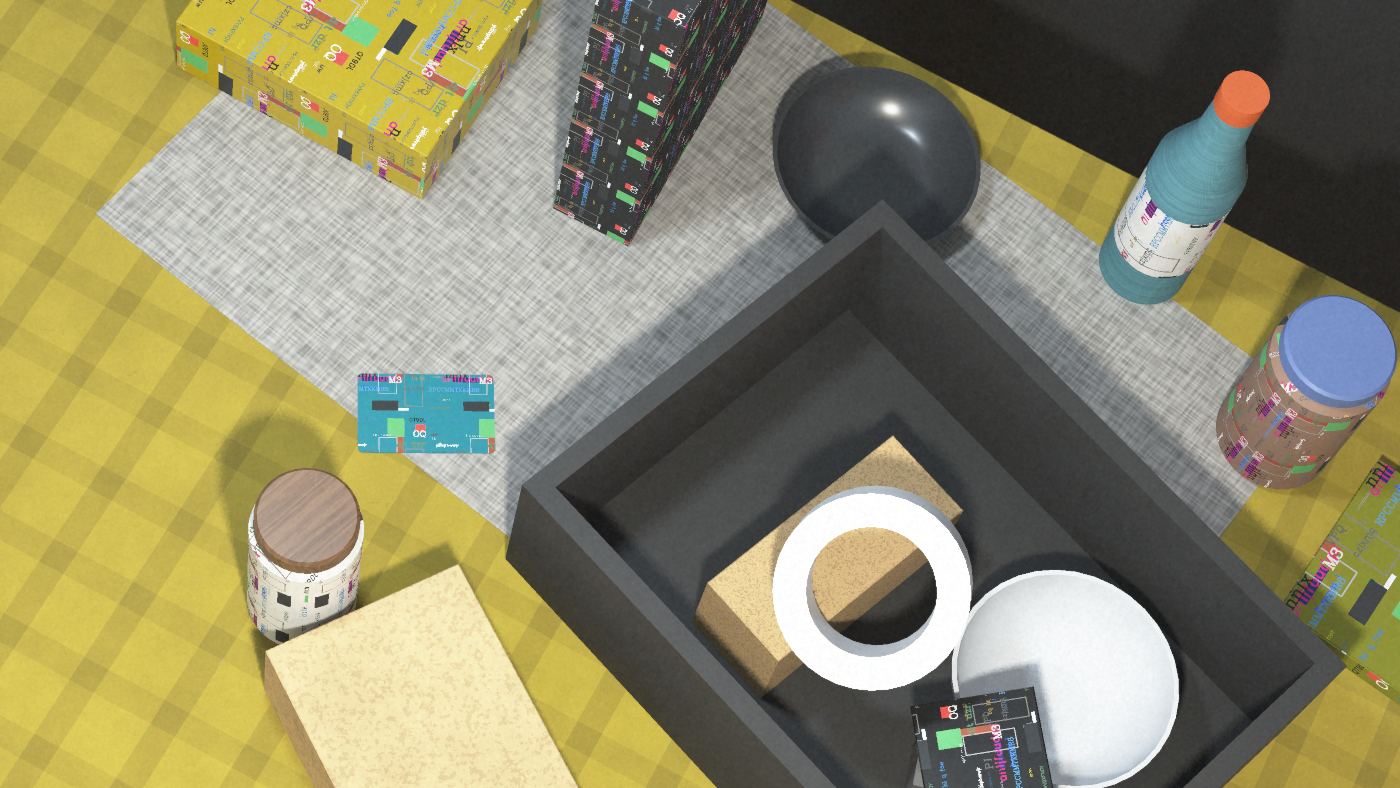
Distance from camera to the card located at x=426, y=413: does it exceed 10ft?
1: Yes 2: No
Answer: 2
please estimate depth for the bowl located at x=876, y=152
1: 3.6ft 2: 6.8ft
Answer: 2
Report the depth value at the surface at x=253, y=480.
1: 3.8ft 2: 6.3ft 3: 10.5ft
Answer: 2
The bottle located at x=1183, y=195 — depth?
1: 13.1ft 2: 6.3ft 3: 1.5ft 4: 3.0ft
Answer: 2
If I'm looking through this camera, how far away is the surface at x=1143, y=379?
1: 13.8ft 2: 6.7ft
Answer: 2
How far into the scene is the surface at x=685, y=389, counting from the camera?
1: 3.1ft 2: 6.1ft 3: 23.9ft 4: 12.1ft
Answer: 2
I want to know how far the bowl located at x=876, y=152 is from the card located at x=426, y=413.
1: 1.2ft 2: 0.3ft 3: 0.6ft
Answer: 1
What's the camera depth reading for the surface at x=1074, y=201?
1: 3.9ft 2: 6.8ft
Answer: 2
